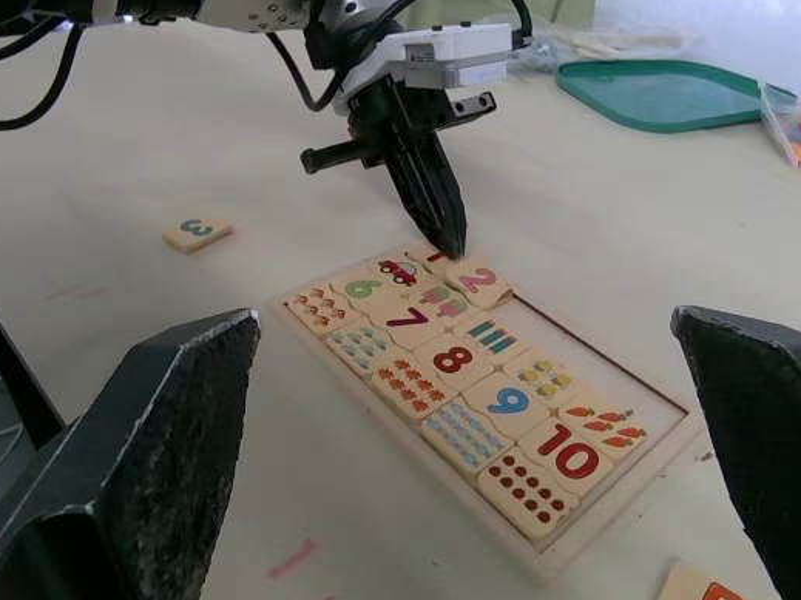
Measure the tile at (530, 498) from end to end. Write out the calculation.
Real size ~ 3.4 cm
Endpoints: (494, 464), (557, 523)
Size in pixels = sqrt((557 - 494)**2 + (523 - 464)**2) = 86 px
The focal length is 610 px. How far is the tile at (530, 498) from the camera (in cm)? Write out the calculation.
Depth = focal length * real size / size in pixels = 610 * 3.4 / 86 = 24.1 cm
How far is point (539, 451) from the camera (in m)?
0.27
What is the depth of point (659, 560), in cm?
23.0
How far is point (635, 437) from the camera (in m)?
0.28
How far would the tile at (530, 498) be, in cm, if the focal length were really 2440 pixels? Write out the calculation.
Depth = focal length * real size / size in pixels = 2440 * 3.4 / 86 = 96.5 cm
